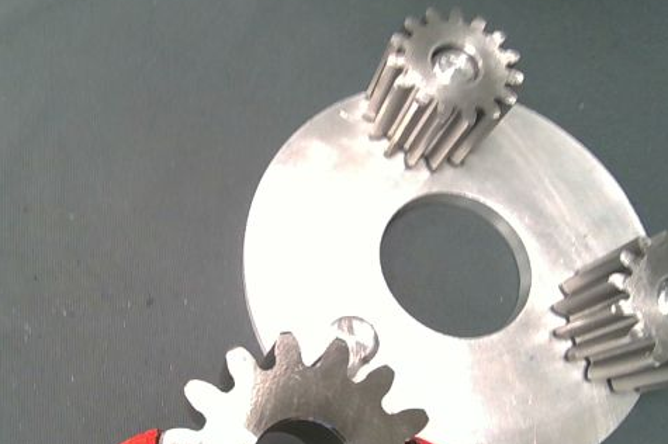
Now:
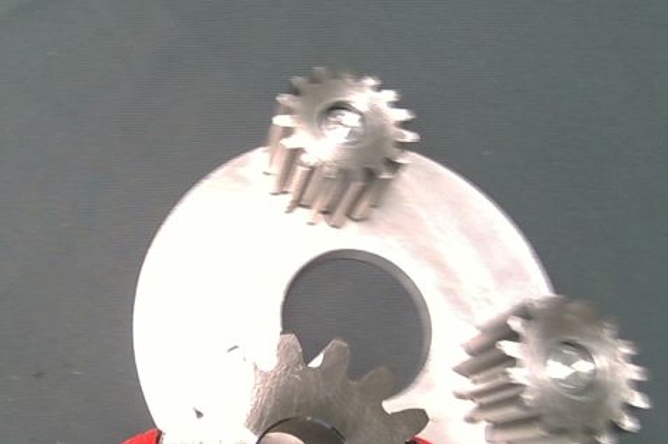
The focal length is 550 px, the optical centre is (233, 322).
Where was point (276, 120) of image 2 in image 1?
[388, 60]
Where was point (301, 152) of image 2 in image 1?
[416, 89]
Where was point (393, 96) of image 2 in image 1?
[500, 39]
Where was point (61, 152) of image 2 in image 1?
[167, 95]
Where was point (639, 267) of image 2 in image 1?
out of view
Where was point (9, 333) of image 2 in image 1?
[122, 263]
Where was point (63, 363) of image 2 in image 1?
[174, 292]
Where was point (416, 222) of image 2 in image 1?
[514, 169]
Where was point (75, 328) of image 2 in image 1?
[184, 260]
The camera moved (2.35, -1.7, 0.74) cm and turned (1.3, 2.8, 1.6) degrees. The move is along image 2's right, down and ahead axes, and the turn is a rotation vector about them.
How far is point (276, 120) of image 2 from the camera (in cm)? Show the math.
Match in image 1: (388, 60)
Lens distortion: small
Without the rotation = (388, 60) rotated by (-1.3, -2.8, -1.6) degrees = (351, 74)
Shift in x = 351 - 276 = 75 px
Pixels from centre = 351 - 233 = 118 px
Depth = (focal length * move right - pixels from centre * move ahead) / shift = (550 * 2.35 - 118 * 0.74) / 75 = (1292.5 - 87.32) / 75 = 1205.18 / 75 = 16.1 cm
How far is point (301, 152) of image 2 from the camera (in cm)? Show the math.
Match in image 1: (416, 89)
Lens distortion: small
Without the rotation = (416, 89) rotated by (-1.3, -2.8, -1.6) degrees = (379, 102)
Shift in x = 379 - 301 = 78 px
Pixels from centre = 379 - 233 = 146 px
Depth = (focal length * move right - pixels from centre * move ahead) / shift = (550 * 2.35 - 146 * 0.74) / 78 = (1292.5 - 108.04) / 78 = 1184.46 / 78 = 15.2 cm
